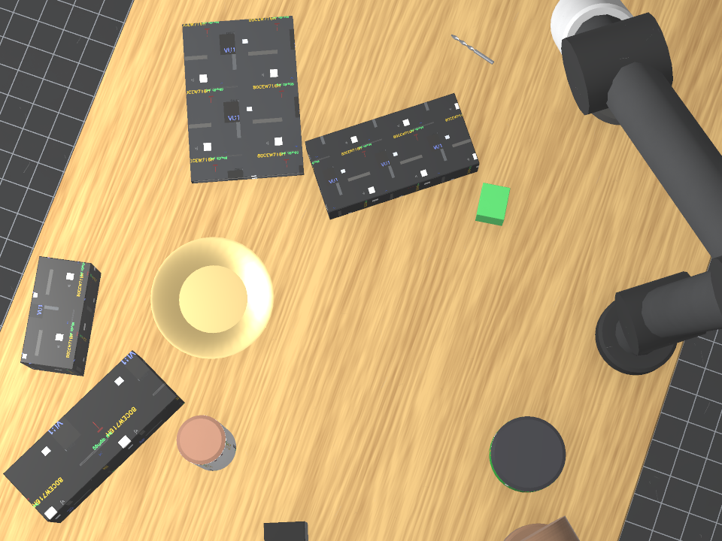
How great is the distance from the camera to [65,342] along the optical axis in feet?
5.878

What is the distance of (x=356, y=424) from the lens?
6.028 ft

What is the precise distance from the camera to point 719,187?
4.164 feet

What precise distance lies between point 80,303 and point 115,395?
4.48 inches

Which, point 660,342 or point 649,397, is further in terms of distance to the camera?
point 649,397

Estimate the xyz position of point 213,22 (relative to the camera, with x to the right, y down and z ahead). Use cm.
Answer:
(-17.7, -29.9, 191.4)

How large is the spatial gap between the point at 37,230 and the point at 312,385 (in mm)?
868

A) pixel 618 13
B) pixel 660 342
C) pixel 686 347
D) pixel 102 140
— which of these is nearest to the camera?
pixel 618 13

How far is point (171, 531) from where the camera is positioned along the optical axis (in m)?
1.818

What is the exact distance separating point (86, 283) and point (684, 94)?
74.0 cm

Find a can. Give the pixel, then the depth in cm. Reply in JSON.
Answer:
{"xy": [527, 454], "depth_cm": 179.4}

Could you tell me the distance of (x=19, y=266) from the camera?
2.542m

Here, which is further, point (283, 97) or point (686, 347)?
point (686, 347)

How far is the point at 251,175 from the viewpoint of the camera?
73.99 inches

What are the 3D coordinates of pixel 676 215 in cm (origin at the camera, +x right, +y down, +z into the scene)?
(37.2, -6.5, 187.7)

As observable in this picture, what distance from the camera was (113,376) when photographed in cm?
177.8

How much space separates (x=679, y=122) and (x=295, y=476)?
0.718 m

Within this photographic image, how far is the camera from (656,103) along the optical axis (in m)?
1.316
